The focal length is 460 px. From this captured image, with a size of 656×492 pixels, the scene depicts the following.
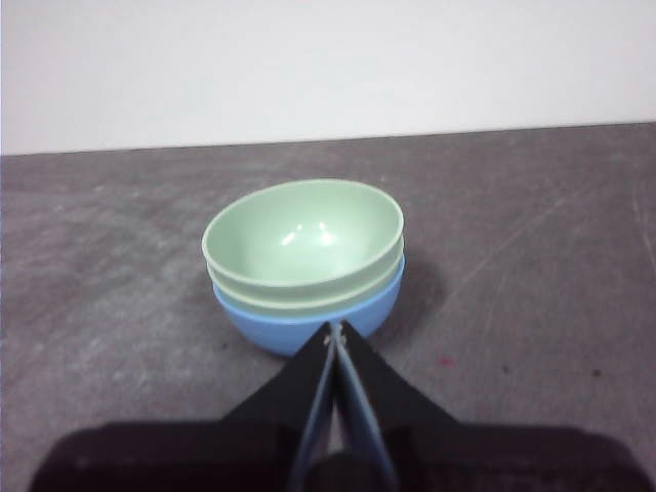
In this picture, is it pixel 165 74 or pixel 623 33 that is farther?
pixel 165 74

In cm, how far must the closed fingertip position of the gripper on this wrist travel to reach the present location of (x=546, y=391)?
19.9

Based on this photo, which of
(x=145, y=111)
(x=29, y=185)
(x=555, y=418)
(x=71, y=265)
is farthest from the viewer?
(x=145, y=111)

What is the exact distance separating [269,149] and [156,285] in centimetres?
40.0

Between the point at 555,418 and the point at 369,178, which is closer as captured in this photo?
the point at 555,418

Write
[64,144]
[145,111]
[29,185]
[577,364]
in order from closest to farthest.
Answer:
[577,364]
[29,185]
[145,111]
[64,144]

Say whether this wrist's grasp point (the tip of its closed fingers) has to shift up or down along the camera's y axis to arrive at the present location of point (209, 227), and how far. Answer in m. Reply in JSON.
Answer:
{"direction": "up", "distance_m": 0.038}

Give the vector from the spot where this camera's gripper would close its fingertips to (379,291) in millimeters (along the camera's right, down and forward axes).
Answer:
(28, 4, 157)

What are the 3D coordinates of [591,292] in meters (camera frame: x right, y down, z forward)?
(0.193, 0.036, 0.350)

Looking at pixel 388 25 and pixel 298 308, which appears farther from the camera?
pixel 388 25

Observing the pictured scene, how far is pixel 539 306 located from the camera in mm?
343

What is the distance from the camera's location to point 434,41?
68.8 centimetres

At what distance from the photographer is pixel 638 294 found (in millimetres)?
343

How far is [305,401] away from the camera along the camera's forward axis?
0.284 ft

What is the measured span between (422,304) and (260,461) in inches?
12.54

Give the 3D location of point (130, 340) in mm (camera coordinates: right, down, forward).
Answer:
(-160, 75, 362)

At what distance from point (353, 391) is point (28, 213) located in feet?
2.23

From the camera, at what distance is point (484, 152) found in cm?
64.7

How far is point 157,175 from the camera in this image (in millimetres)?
712

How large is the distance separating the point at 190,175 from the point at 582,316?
0.56 m

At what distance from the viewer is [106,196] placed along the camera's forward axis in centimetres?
65.5

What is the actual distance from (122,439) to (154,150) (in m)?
0.87

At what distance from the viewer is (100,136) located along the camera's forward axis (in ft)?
2.84

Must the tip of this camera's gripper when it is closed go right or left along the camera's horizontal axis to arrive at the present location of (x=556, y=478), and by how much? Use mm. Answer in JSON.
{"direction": "right", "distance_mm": 26}

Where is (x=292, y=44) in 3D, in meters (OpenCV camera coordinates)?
(-0.068, -0.313, 0.726)

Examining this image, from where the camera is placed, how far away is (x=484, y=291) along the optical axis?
14.45 inches

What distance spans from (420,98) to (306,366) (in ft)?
2.28
